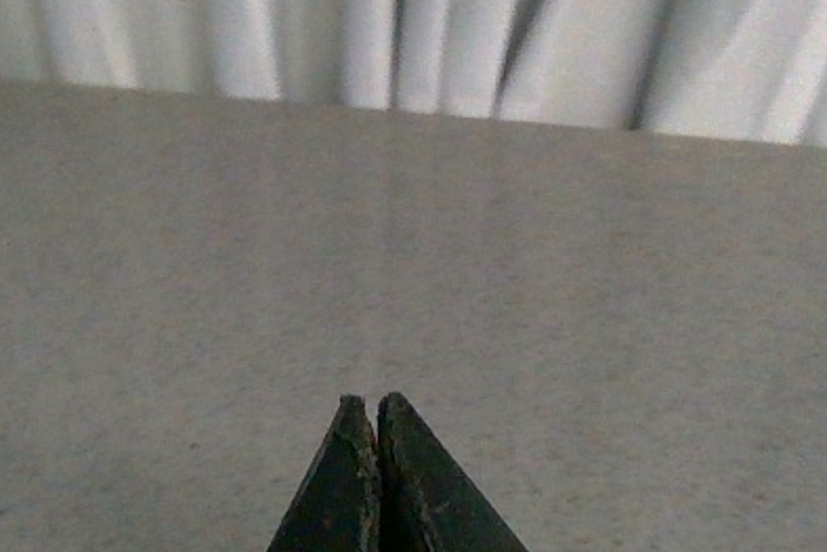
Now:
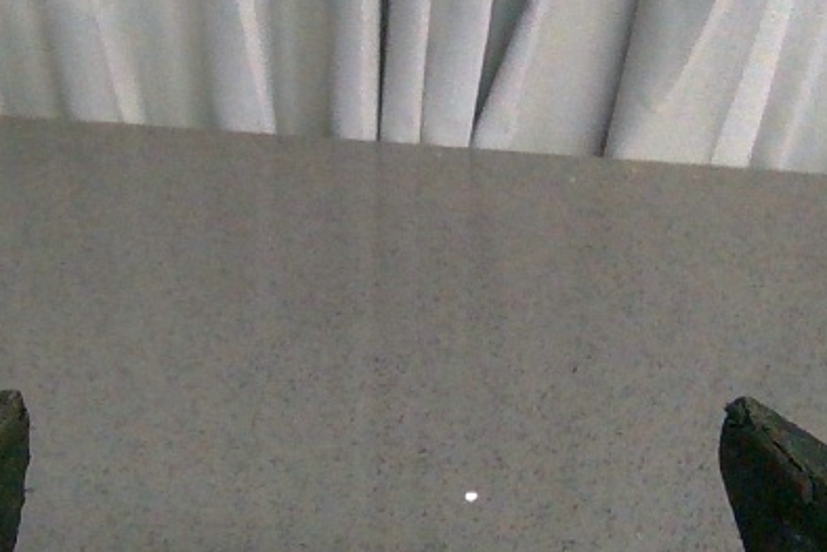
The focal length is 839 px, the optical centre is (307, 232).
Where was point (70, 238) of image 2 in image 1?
[54, 216]
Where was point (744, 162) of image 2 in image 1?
[794, 138]
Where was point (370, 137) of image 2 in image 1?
[383, 106]
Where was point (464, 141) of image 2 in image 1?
[487, 108]
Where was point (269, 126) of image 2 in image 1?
[273, 93]
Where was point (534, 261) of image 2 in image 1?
[564, 249]
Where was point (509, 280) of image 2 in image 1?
[537, 270]
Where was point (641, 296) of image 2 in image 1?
[684, 292]
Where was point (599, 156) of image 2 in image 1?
[634, 129]
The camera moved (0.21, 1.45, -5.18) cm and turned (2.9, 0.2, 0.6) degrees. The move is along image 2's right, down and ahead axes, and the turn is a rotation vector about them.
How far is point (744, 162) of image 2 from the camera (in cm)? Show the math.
Match in image 1: (794, 138)
Lens distortion: small
With the camera's turn undone = (794, 138) rotated by (-2.9, -0.2, -0.6) degrees = (787, 176)
Disparity in x = 787 − 744 = 43 px
Pixels from centre = 787 − 307 = 480 px
Depth = (focal length × move right − pixels from centre × move ahead) / disparity = (839 × 0.21 − 480 × (-5.18)) / 43 = (176.19 − (-2486.4)) / 43 = 2662.59 / 43 = 61.9 cm
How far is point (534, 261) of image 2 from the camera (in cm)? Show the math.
Match in image 1: (564, 249)
Lens distortion: small
With the camera's turn undone = (564, 249) rotated by (-2.9, -0.2, -0.6) degrees = (562, 289)
Disparity in x = 562 − 534 = 28 px
Pixels from centre = 562 − 307 = 255 px
Depth = (focal length × move right − pixels from centre × move ahead) / disparity = (839 × 0.21 − 255 × (-5.18)) / 28 = (176.19 − (-1320.9)) / 28 = 1497.09 / 28 = 53.5 cm
